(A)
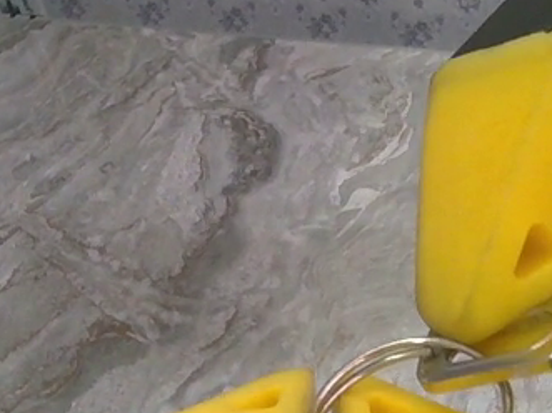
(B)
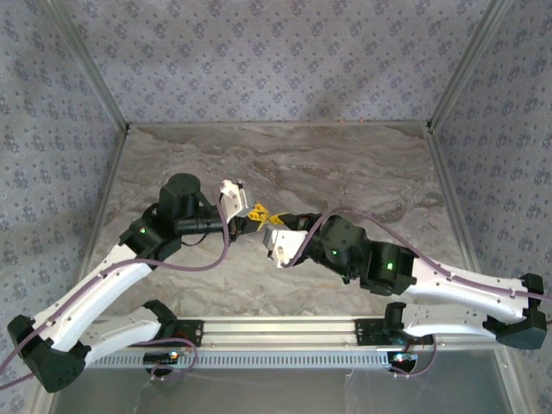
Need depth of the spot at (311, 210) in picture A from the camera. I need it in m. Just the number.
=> 0.546
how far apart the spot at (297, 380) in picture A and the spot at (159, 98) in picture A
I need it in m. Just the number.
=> 0.613
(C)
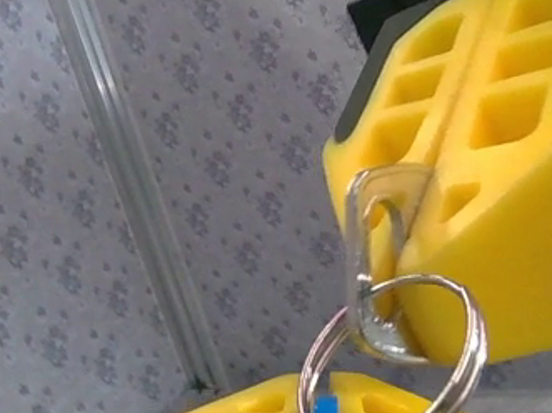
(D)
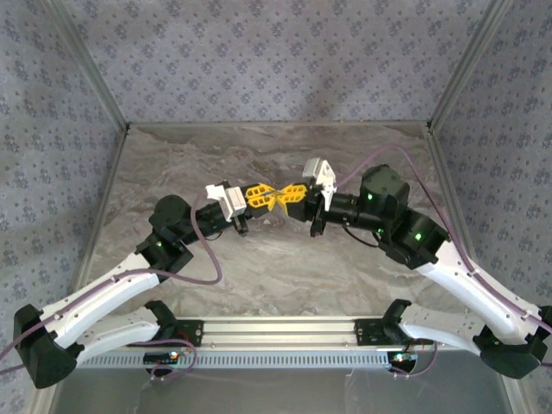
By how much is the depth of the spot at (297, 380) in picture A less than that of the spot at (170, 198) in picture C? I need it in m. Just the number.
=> 0.831
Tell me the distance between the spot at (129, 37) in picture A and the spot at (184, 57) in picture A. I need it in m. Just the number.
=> 0.086
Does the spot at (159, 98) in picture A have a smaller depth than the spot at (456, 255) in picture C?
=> no
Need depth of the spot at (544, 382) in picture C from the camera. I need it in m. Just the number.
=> 0.769
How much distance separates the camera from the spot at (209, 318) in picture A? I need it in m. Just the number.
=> 0.482
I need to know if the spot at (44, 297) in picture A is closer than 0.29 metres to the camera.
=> no
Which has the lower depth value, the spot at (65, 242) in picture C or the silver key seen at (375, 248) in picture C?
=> silver key seen at (375, 248) in picture C
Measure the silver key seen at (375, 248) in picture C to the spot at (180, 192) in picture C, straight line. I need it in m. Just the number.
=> 0.834
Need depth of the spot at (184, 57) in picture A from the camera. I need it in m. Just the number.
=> 0.723
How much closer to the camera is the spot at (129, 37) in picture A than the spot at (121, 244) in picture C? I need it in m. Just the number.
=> 0.145
